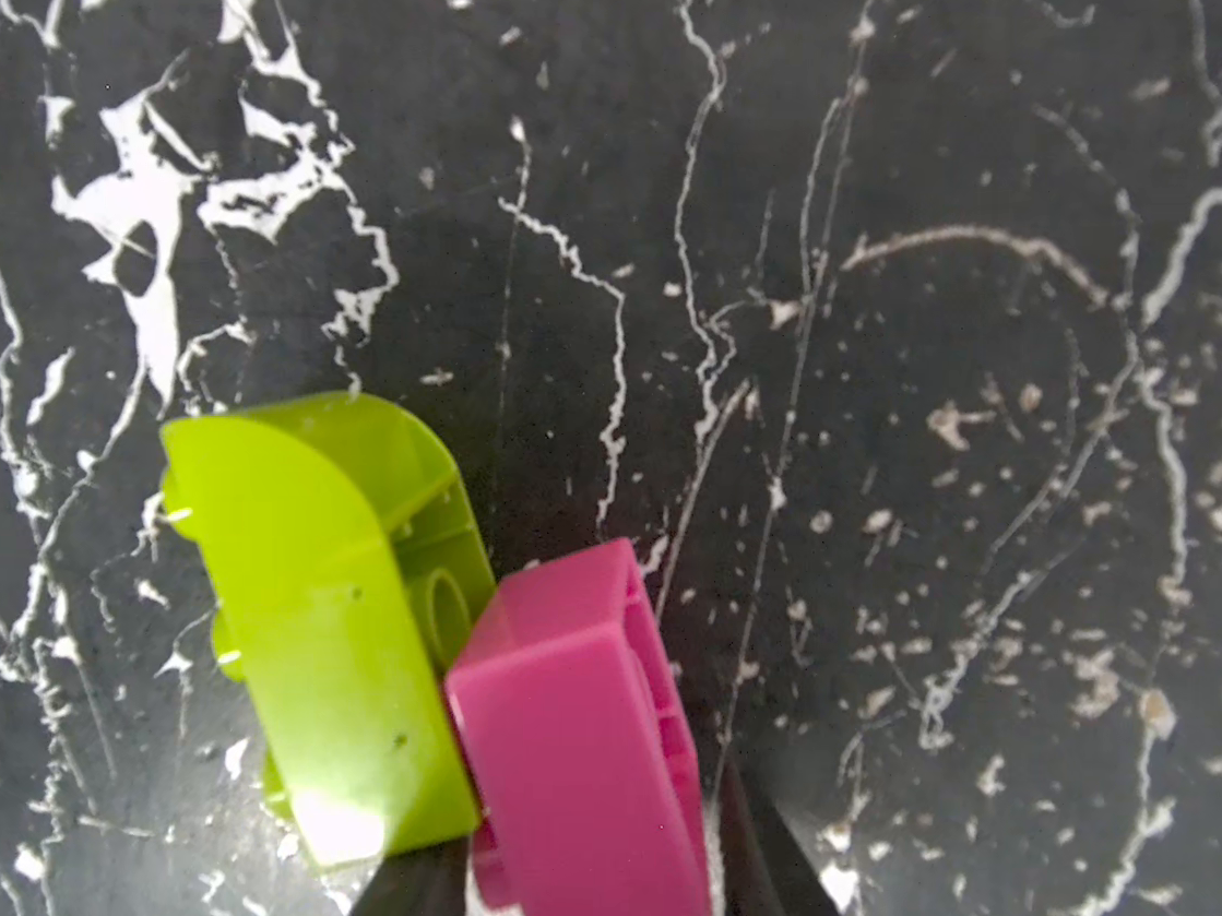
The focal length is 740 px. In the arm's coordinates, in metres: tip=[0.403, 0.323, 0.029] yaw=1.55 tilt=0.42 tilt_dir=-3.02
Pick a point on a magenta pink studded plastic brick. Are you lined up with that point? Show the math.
Magenta pink studded plastic brick: pixel (566, 708)
Where the gripper would land: (605, 816)
Offset right in the image ~ -0.002 m
Offset up in the image ~ 0.024 m
Image right, in the arm's axes = (cos(yaw), sin(yaw)) = (cos(1.55), sin(1.55)) = (0.021, 1.000)
Image up, in the arm's axes = (-sin(yaw), cos(yaw)) = (-1.000, 0.021)
Move = offset right * image right + offset up * image up = -0.002 * (0.021, 1.000) + 0.024 * (-1.000, 0.021) = (-0.024, -0.001) m
New position = tip + move = (0.403, 0.323) + (-0.024, -0.001) = (0.379, 0.322) m
Distance to move = sqrt((-0.024)**2 + (-0.001)**2) = 0.024 m
Lined up (within 0.02 m)? 0.024 >= 0.02, so no
